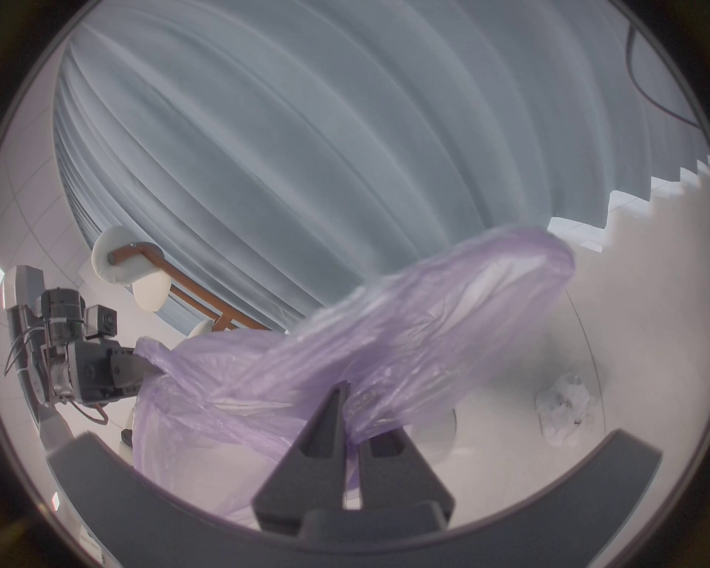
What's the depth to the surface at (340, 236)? 16.4 in
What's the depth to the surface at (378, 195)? 15.6 in
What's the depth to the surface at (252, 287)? 26.5 in
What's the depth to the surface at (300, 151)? 13.2 in
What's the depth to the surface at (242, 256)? 22.8 in
